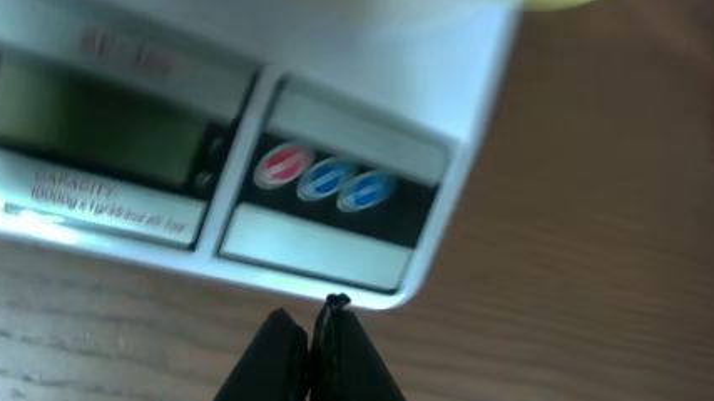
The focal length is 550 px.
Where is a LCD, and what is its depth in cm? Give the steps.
Location: (62, 116)
Edge pixels: (81, 164), (104, 82)
Apparent span = √((104 − 81)² + (164 − 82)²) = 85 px
Actual span ≈ 2.1 cm
Distance from the camera = focal length × actual span / apparent span = 550 × 2.1 / 85 = 13.6 cm
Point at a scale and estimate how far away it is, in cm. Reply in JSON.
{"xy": [199, 112], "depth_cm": 14.4}
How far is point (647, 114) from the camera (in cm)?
25.5
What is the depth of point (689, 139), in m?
0.27
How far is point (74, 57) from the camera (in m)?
0.13
